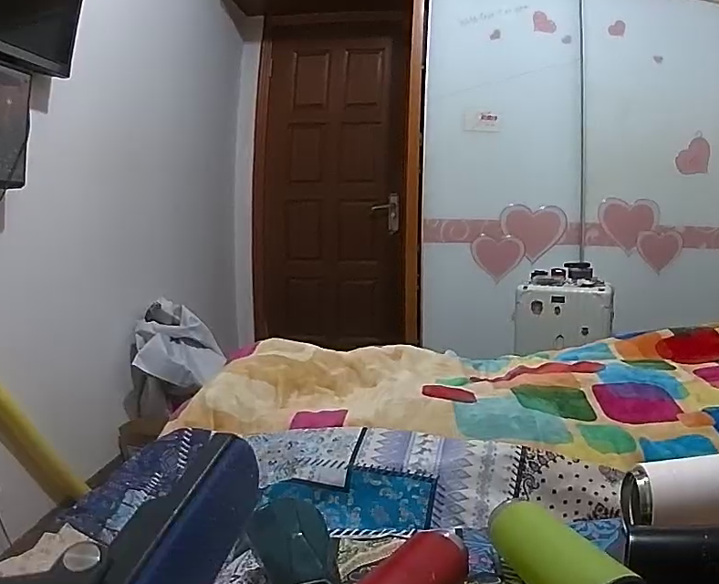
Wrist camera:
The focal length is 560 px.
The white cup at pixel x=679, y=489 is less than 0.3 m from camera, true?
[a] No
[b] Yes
[a]
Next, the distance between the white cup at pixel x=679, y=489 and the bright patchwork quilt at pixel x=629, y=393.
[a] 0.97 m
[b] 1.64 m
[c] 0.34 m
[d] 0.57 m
[d]
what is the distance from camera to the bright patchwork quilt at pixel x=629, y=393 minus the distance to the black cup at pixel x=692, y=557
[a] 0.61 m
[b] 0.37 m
[a]
